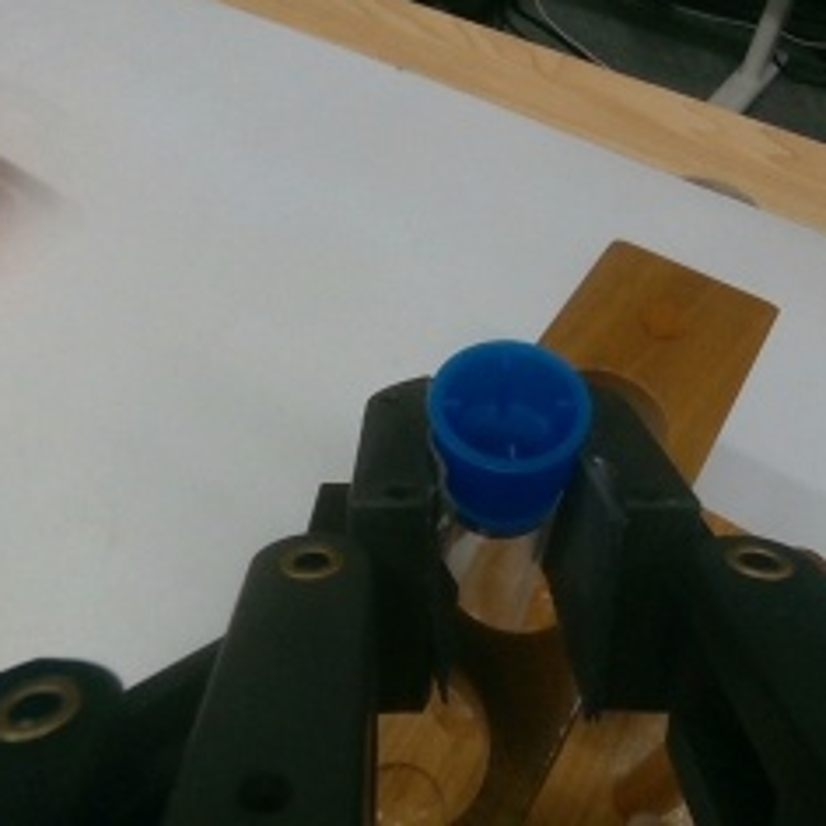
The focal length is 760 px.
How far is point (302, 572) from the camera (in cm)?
7.0
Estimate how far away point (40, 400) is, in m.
0.231
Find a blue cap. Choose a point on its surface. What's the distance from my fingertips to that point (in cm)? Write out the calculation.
Where the fingertips would meet: at (475, 449), depth ≈ 11.2 cm
Blue cap: at (505, 397), depth ≈ 8.5 cm
Ahead = object depth - fingertip depth = 8.5 - 11.2 = -2.7 cm
Right of the fingertips ≈ 0.1 cm
Down from the fingertips ≈ -0.7 cm
Distance = √(ahead² + right² + down²) = √((-2.7)² + 0.1² + (-0.7)²) = 2.8 cm
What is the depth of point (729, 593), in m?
0.065
